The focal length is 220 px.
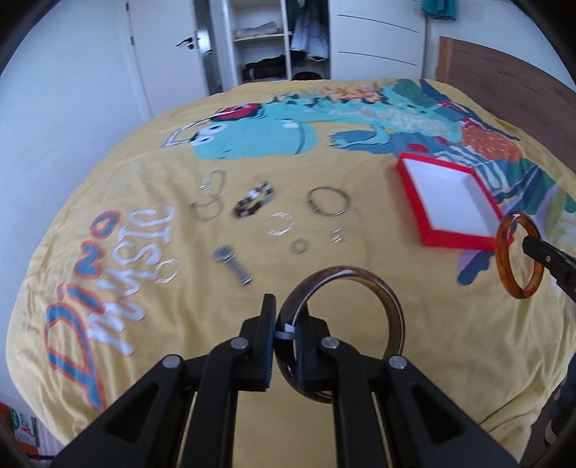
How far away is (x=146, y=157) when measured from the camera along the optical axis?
1.738 feet

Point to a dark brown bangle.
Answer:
(391, 313)

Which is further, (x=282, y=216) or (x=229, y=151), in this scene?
(x=229, y=151)

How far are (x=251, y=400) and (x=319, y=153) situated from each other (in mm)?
456

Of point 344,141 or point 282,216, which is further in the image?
point 344,141

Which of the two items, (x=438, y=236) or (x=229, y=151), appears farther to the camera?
(x=229, y=151)

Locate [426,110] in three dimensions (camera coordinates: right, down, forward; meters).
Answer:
(0.591, -0.554, 0.664)

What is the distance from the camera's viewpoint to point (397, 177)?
14.78 inches

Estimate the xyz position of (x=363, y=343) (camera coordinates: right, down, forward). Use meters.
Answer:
(0.083, 0.108, 0.209)

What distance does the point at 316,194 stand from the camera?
368mm

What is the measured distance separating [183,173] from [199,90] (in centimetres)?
153.4

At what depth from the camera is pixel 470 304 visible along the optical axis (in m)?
0.21

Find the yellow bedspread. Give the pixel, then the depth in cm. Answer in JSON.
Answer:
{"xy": [414, 317], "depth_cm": 22.0}

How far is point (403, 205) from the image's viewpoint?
0.33m

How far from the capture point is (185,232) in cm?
33.1

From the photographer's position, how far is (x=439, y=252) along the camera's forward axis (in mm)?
271

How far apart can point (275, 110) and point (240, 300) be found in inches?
25.47

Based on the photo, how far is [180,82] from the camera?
4.462ft

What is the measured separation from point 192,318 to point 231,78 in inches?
59.86
